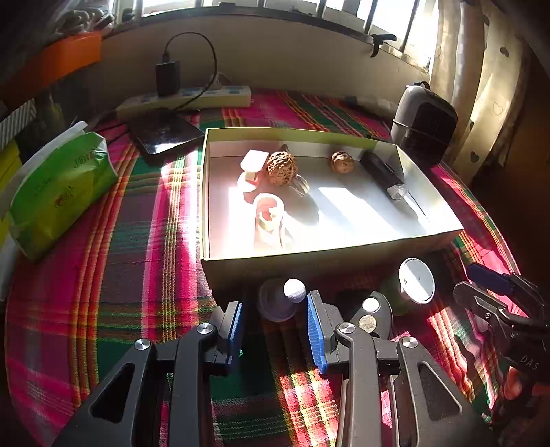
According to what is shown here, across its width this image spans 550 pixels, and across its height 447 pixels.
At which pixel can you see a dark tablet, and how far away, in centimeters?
(165, 134), 22.1 centimeters

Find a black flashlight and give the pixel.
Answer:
(383, 174)

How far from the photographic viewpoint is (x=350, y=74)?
417mm

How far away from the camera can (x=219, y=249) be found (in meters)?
0.14

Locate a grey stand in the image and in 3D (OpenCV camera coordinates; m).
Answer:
[273, 304], at (-0.001, 0.040, 0.115)

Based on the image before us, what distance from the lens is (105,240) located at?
0.436 feet

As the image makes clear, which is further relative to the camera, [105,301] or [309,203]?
[309,203]

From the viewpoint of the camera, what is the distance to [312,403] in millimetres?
91

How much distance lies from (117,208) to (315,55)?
52.2cm

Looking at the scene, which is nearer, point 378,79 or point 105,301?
point 105,301

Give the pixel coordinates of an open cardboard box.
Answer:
[309,256]

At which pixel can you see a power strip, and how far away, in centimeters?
(186, 98), 28.5 centimeters

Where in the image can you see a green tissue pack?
(58, 193)

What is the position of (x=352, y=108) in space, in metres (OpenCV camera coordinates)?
(0.193, -0.314, 0.436)

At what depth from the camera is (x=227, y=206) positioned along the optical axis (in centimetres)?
16.9

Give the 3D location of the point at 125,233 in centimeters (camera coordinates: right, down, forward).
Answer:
(-12.1, -0.1, 14.0)

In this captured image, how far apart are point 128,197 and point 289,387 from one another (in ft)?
0.66

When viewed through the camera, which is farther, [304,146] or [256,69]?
[256,69]

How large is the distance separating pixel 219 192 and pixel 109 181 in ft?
0.39

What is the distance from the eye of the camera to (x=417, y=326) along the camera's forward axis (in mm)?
127

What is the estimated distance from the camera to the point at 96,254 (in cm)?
12.4

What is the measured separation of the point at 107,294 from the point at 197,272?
0.233 feet

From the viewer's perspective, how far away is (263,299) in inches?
4.58
